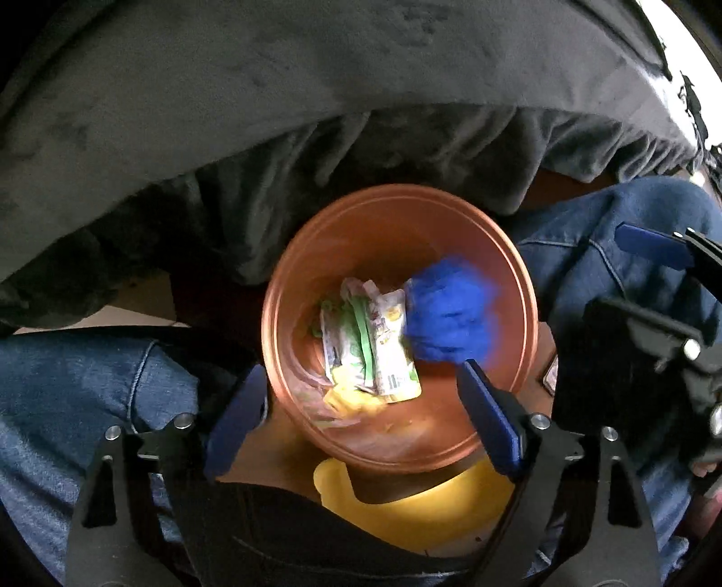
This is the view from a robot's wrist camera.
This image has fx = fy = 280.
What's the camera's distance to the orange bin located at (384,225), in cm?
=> approximately 24.9 centimeters
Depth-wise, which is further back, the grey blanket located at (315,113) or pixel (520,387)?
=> pixel (520,387)
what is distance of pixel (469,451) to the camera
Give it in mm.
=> approximately 185 millimeters
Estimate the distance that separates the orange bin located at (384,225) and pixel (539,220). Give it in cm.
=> approximately 18.2 centimeters
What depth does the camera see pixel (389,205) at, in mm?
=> approximately 228 millimeters
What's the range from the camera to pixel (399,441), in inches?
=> approximately 8.2 inches
